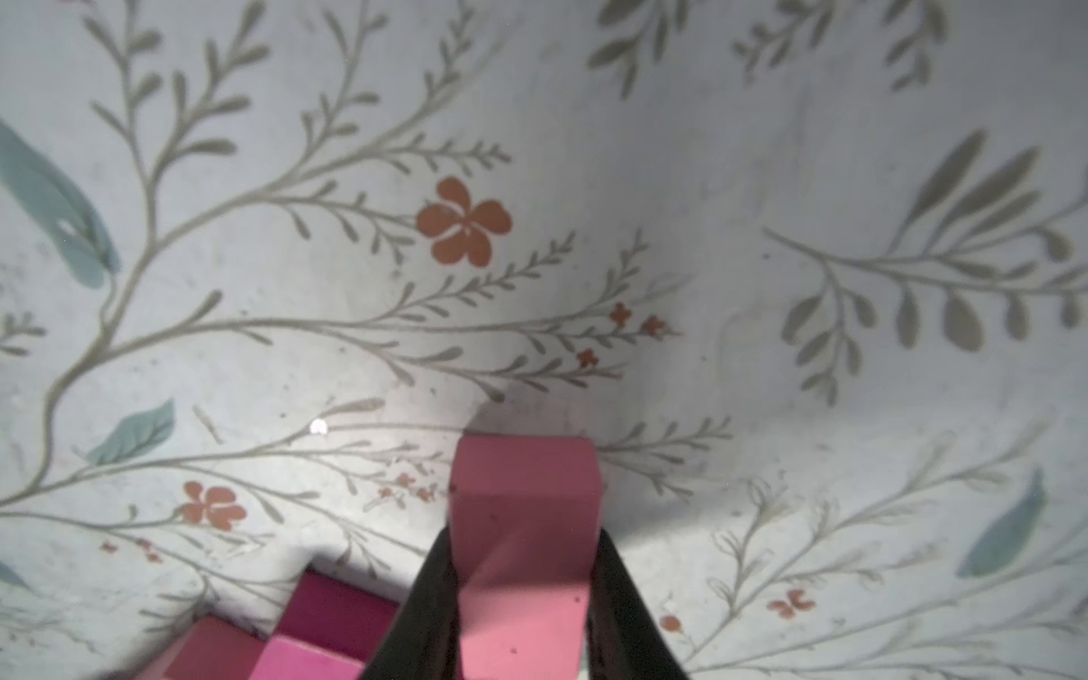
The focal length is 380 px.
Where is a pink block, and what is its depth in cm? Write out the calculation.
Pixel: (527, 489)
Opposite edges: (453, 557), (594, 557)
Size in pixels = 594 - 453 = 141 px
Actual size ≈ 2.7 cm
Depth = focal length × actual size / size in pixels = 380 × 2.7 / 141 = 7.3 cm
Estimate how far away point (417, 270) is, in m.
0.07
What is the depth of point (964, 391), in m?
0.08
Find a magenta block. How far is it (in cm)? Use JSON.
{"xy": [334, 621], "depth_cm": 9.7}
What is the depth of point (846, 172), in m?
0.06
